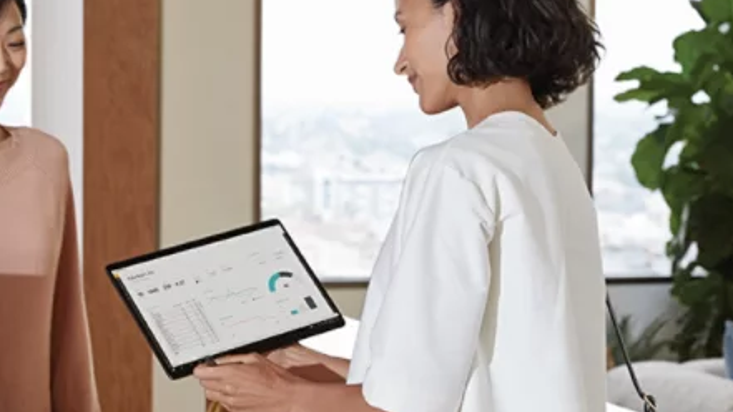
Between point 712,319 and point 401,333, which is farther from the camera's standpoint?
point 712,319

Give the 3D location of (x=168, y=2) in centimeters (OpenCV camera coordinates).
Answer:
(-82, -85, 598)

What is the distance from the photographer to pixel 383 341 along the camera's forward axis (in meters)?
1.54

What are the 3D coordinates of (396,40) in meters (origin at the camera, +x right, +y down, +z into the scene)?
(0.13, -0.72, 6.28)

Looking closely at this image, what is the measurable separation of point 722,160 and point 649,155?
0.33 meters

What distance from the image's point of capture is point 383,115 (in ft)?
21.1

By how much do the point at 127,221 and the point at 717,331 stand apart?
4011 mm

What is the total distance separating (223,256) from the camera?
192cm

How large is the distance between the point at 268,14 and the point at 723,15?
1.97m

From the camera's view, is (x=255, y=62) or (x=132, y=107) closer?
(x=132, y=107)

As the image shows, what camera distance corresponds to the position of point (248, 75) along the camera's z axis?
19.9 ft

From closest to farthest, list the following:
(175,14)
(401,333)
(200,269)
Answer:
1. (401,333)
2. (200,269)
3. (175,14)

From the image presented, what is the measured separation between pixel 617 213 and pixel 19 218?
15.5 feet

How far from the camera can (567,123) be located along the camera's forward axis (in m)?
6.62

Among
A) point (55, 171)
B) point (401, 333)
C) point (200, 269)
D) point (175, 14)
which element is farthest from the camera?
point (175, 14)

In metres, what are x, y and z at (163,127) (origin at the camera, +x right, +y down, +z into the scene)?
(-0.84, -0.33, 5.96)

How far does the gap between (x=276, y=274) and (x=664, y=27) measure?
5.22 metres

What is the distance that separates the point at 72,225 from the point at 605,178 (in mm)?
4529

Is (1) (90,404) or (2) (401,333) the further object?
(1) (90,404)

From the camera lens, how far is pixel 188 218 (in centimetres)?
601

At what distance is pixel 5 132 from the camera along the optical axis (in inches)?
101

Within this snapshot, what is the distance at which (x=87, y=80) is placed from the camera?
2857 mm

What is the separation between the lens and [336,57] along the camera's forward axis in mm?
6352
